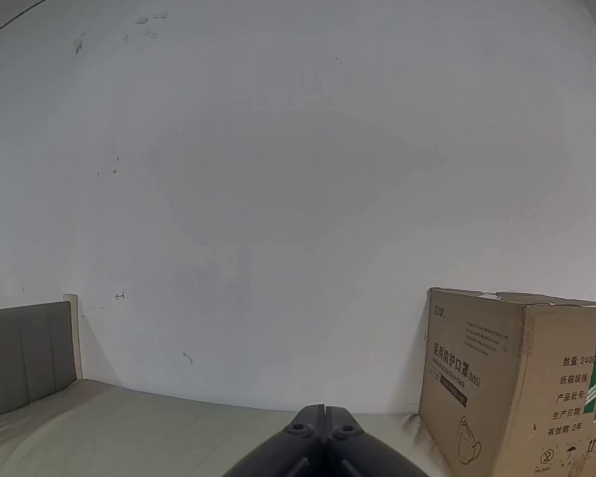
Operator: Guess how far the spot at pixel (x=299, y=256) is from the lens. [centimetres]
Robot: 113.5
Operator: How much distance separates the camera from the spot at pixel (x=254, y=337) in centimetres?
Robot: 111.3
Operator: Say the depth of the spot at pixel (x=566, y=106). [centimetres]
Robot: 109.4
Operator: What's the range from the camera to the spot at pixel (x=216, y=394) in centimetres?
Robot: 109.4
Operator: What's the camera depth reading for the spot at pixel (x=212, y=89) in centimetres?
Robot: 124.6
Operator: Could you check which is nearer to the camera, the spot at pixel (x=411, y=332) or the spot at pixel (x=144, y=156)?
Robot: spot at pixel (x=411, y=332)
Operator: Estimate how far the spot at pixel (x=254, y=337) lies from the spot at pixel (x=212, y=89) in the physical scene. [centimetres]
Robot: 105.6
